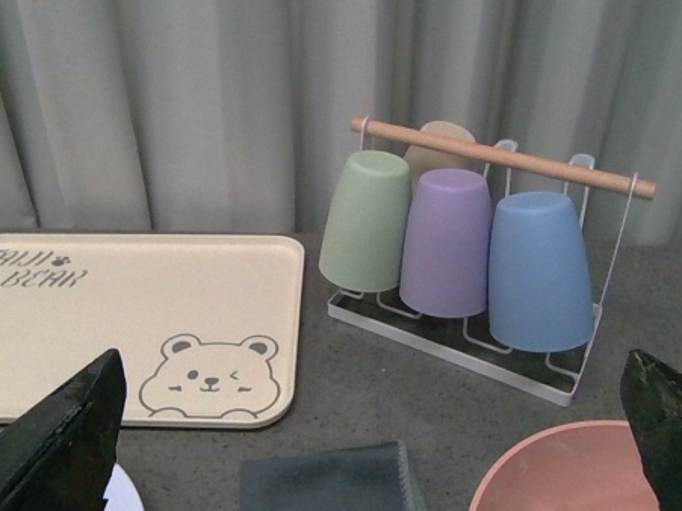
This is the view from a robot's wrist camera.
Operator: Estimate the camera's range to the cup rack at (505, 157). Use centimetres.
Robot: 49.3 centimetres
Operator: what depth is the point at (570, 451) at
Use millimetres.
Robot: 349 millimetres
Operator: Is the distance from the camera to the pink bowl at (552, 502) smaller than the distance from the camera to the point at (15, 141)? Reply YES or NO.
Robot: YES
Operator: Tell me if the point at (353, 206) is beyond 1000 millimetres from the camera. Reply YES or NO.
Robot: NO
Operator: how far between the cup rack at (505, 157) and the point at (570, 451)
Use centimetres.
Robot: 23.8 centimetres
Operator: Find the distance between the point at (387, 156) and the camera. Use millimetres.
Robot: 509 millimetres
